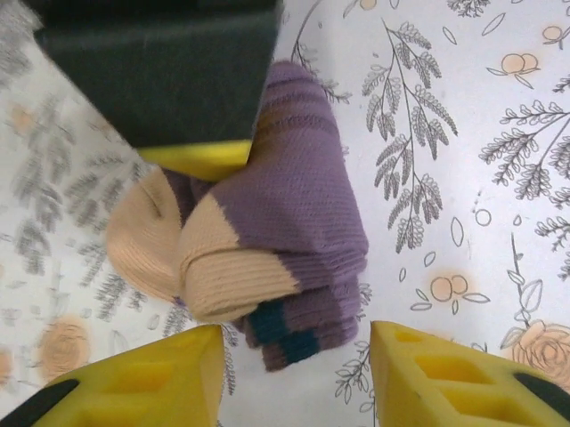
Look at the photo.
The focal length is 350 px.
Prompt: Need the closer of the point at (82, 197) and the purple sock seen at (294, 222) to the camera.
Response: purple sock seen at (294, 222)

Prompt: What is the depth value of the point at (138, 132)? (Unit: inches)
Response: 3.9

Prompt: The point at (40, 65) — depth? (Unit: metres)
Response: 0.215

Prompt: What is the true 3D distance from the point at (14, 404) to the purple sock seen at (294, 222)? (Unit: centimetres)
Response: 16.6

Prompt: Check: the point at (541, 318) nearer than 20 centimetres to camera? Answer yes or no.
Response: yes

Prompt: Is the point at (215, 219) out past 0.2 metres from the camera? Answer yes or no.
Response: no

